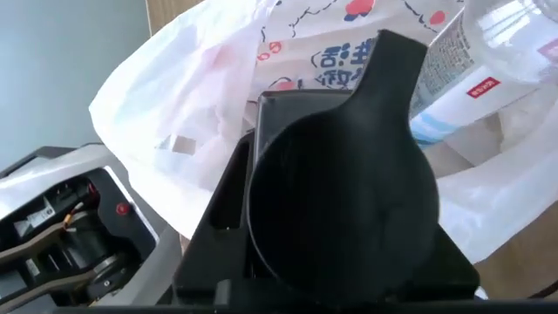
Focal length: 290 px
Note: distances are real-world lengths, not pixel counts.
Could you work out the distance between the spot at (180, 37) and the spot at (248, 36)?
4.4 cm
Which is further off, the spot at (322, 75) or the spot at (500, 17)?
The spot at (322, 75)
Quick one: depth of the spot at (216, 62)?
19.4 cm
Estimate the true distance between the spot at (518, 110) and the spot at (322, 75).
16.0 cm
Depth estimate for the spot at (248, 36), please.
19.0 cm
